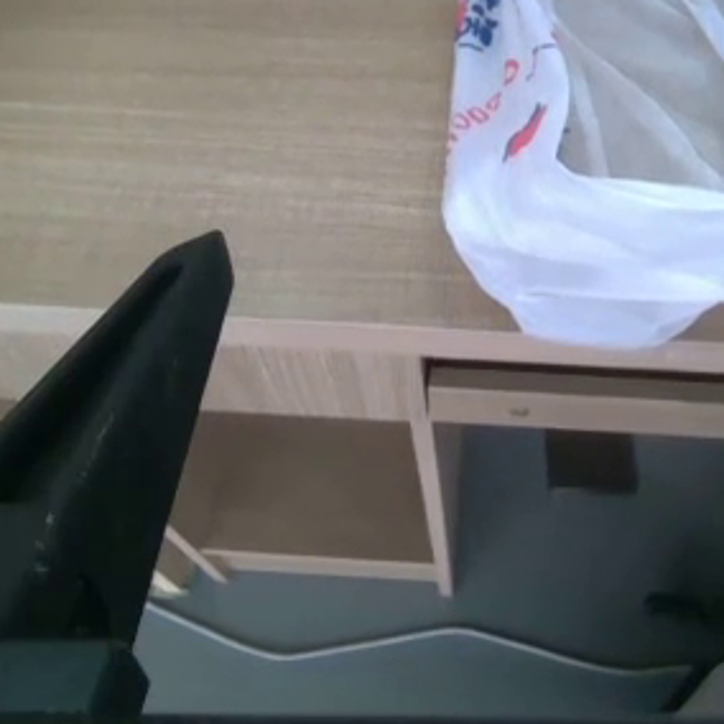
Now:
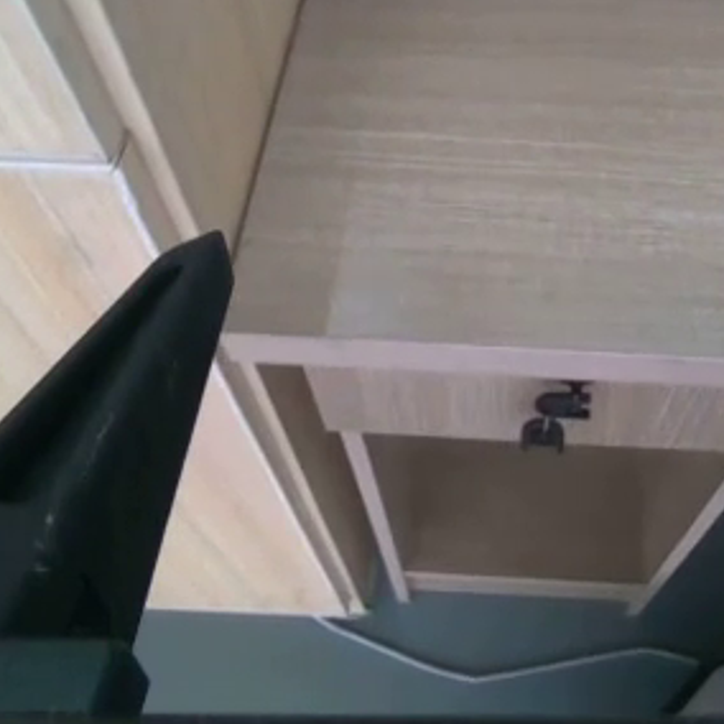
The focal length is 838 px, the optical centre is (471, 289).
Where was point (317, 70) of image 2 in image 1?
out of view
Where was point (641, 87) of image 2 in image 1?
[255, 58]
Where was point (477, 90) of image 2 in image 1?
[93, 62]
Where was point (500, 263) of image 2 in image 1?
[54, 226]
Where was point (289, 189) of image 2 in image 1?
out of view
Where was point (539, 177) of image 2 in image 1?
[122, 144]
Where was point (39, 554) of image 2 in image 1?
on the gripper
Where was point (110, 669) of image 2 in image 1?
on the gripper
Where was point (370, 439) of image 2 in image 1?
hidden
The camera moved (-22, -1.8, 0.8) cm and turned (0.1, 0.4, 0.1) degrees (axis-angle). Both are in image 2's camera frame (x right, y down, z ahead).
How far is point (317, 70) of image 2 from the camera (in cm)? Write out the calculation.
In image 1: out of view, so can't triangulate
Estimated depth ≈ 46.3 cm
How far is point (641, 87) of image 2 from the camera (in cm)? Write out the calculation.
In image 1: (255, 58)
Lens distortion: small
Without the rotation = (255, 58) rotated by (-0.1, -0.4, -0.1) degrees = (248, 60)
Disparity in x = 248 - 641 = -393 px
Pixels from centre = 248 - 471 = -223 px
Depth = (focal length * move right - pixels from centre * move ahead) / disparity = (838 * (-22) - (-223) * 0.8) / (-393) = (-18436 - (-178.4)) / (-393) = -18257.6 / (-393) = 46.5 cm
